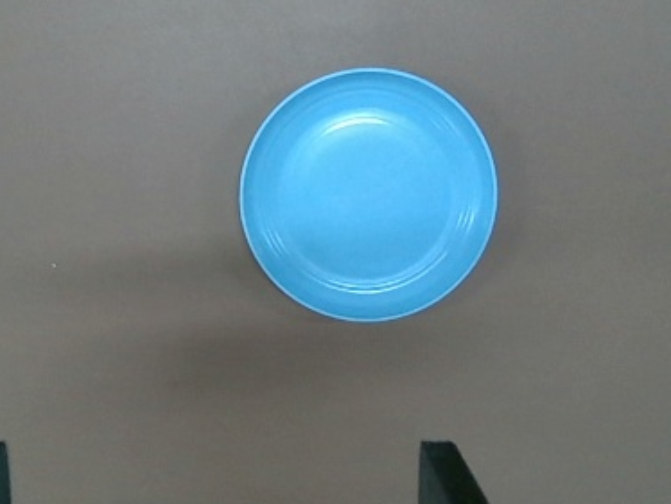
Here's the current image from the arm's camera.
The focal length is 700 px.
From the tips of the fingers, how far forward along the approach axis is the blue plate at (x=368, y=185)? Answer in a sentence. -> Ignoring sideways offset, the blue plate at (x=368, y=185) is ahead of the fingertips along the tool axis by 39 cm.
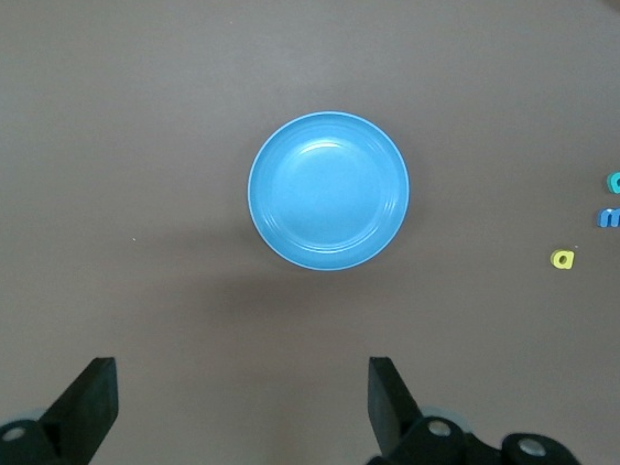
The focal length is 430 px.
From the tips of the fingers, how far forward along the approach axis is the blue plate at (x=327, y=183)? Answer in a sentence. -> Ignoring sideways offset, the blue plate at (x=327, y=183) is ahead of the fingertips along the tool axis by 38 cm.
